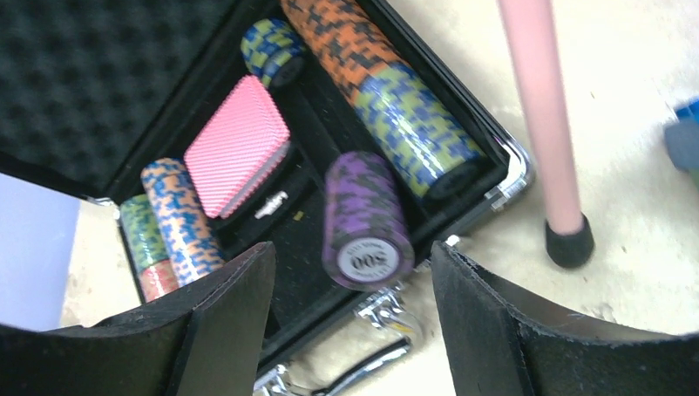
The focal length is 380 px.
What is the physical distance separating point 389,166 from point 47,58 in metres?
0.259

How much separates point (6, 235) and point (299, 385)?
45.7cm

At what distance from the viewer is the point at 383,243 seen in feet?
0.533

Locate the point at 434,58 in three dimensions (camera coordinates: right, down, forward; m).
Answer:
(0.043, -0.070, 0.192)

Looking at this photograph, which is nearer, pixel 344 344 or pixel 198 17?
pixel 344 344

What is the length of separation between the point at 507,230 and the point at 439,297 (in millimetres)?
85

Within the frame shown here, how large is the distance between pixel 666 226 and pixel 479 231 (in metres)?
0.081

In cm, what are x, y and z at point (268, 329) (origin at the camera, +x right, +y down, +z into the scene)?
(-5.6, 9.1, 26.2)

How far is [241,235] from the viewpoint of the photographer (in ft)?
0.961

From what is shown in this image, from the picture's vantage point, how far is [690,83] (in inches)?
6.40

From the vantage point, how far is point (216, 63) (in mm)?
285

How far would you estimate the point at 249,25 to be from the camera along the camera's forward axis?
10.46 inches

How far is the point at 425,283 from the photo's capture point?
0.720 feet

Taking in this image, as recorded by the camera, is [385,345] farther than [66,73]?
No

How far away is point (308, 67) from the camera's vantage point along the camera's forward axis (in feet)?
0.881

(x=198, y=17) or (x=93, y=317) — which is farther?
(x=93, y=317)

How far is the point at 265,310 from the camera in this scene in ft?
0.441

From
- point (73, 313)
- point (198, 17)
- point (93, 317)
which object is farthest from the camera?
point (73, 313)

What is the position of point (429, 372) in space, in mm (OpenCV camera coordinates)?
(46, 100, 213)

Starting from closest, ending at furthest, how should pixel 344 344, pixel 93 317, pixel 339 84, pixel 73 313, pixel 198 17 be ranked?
pixel 339 84, pixel 344 344, pixel 198 17, pixel 93 317, pixel 73 313

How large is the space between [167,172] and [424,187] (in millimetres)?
222

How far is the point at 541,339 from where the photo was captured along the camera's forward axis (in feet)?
0.202

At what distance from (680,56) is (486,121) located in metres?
0.088
